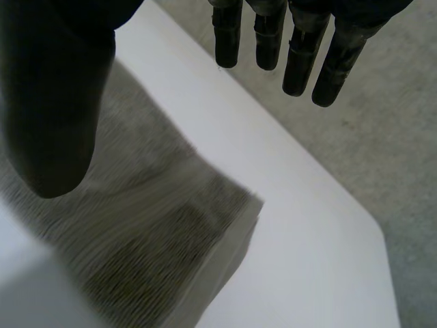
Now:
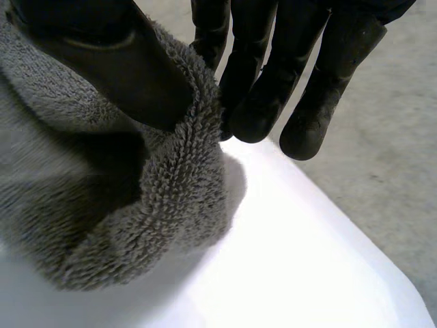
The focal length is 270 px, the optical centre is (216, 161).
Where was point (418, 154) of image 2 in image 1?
[388, 98]
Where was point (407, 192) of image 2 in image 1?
[376, 137]
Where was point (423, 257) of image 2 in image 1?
[389, 199]
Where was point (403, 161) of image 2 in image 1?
[374, 106]
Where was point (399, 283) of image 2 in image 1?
[359, 222]
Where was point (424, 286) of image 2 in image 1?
[388, 226]
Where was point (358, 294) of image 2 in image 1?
[299, 225]
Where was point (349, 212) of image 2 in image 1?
[321, 159]
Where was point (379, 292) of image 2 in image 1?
[328, 226]
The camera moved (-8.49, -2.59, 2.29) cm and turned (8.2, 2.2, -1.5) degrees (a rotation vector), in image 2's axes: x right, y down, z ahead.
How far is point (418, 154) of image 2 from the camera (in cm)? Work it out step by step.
In image 1: (388, 98)
Lens distortion: small
Corrected for the turn = (388, 98) rotated by (-8.2, -2.2, 1.5) degrees = (371, 143)
Shift in x = 371 - 418 = -47 px
Pixels from centre = 371 - 216 = 155 px
Depth = (focal length × move right - pixels from centre × move ahead) / shift = (270 × (-8.49) - 155 × 2.29) / (-47) = (-2292.3 - 354.95) / (-47) = -2647.25 / (-47) = 56.3 cm
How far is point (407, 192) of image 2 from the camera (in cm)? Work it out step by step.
In image 1: (376, 137)
Lens distortion: small
Corrected for the turn = (376, 137) rotated by (-8.2, -2.2, 1.5) degrees = (362, 180)
Shift in x = 362 - 407 = -45 px
Pixels from centre = 362 - 216 = 146 px
Depth = (focal length × move right - pixels from centre × move ahead) / shift = (270 × (-8.49) - 146 × 2.29) / (-45) = (-2292.3 - 334.34) / (-45) = -2626.64 / (-45) = 58.4 cm
